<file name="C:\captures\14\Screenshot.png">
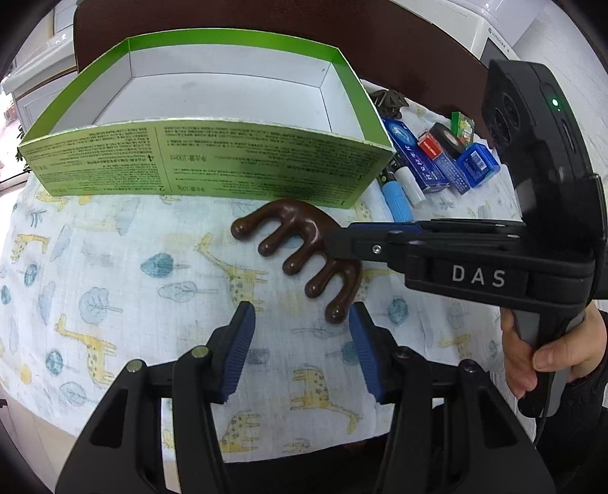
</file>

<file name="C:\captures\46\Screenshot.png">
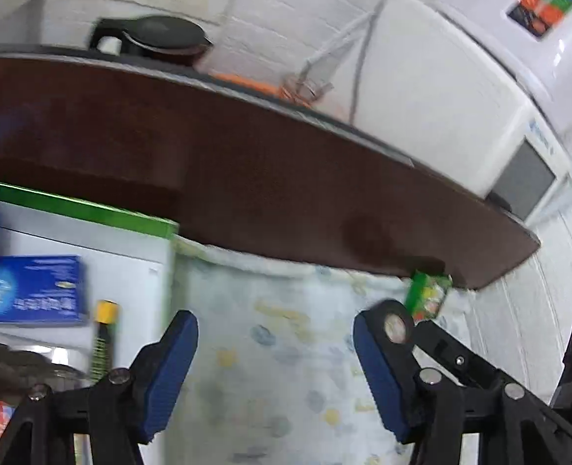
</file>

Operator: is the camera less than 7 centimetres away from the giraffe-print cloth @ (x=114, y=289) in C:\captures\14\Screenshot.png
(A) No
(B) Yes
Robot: A
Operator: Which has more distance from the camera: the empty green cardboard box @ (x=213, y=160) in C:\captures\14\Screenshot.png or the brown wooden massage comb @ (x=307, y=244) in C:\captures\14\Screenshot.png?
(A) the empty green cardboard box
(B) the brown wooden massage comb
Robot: B
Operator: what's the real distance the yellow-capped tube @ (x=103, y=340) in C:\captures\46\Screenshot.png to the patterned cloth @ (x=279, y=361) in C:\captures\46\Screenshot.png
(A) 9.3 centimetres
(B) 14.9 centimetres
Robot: B
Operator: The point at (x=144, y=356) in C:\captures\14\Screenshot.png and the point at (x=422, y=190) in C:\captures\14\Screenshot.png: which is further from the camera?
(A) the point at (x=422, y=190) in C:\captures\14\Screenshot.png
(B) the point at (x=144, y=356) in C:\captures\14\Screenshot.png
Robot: A
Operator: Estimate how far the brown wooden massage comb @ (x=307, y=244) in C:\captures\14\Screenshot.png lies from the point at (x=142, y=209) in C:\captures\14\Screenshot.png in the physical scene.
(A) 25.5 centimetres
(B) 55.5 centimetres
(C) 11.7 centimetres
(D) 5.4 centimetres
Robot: C
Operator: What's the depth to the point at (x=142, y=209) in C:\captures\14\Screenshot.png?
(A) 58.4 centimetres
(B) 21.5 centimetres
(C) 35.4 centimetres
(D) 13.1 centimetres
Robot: D
